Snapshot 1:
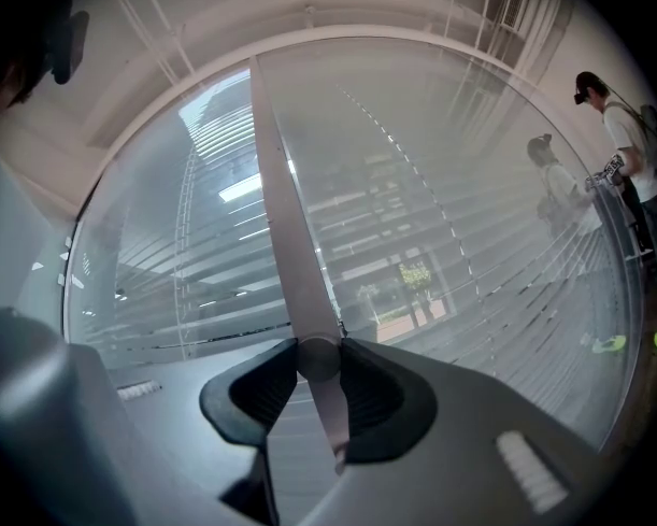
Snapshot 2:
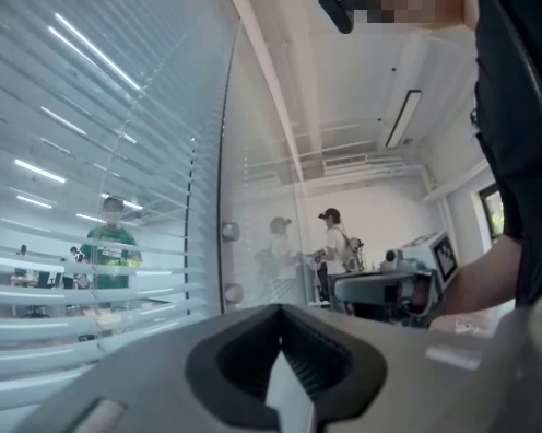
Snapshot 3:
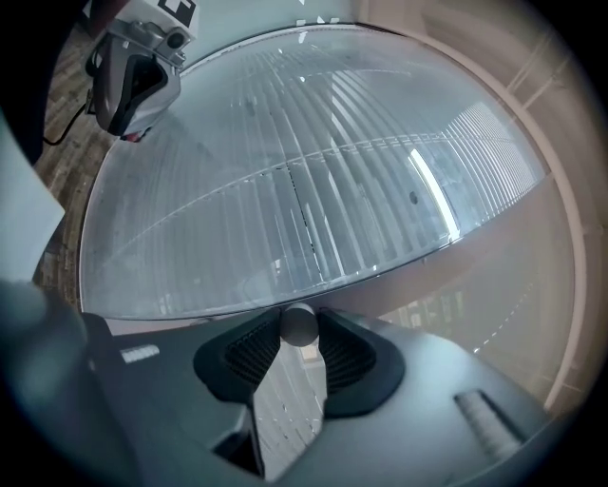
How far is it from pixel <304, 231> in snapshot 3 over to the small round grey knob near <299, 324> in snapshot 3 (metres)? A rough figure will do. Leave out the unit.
0.08
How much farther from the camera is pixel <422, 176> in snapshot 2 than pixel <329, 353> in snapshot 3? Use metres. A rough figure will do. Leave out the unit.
2.71
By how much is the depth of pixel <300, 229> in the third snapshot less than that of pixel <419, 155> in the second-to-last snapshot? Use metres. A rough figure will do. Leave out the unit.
2.63
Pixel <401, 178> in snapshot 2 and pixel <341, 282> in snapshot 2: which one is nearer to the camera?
pixel <341, 282> in snapshot 2
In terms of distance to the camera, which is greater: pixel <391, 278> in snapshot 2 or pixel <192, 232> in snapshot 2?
pixel <192, 232> in snapshot 2
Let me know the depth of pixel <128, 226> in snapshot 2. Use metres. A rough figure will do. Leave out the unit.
0.14
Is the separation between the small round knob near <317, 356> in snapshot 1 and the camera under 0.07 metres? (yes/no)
No.
